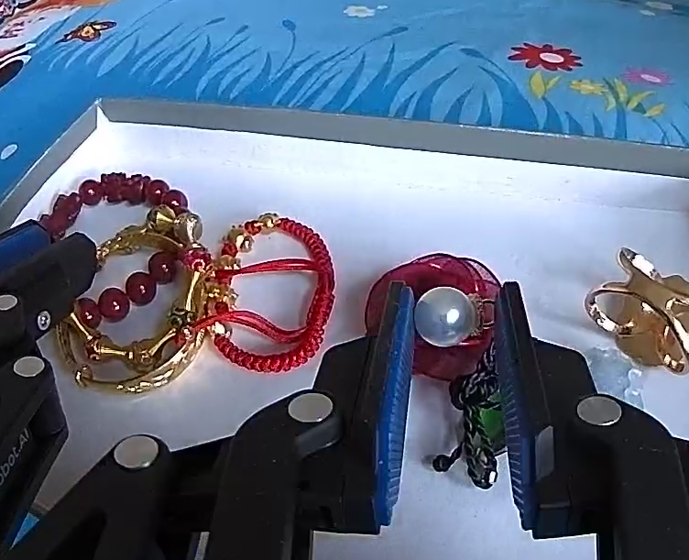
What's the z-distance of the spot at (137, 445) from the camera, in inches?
I'd estimate 3.1 in.

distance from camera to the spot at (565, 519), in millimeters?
That's 68 mm.

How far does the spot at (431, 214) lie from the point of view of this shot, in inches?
8.1 in from the camera.

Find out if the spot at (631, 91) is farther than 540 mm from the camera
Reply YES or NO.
NO

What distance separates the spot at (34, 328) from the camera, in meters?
Maybe 0.129 m.

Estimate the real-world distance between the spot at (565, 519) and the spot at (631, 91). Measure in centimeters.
The distance is about 25.8 cm.

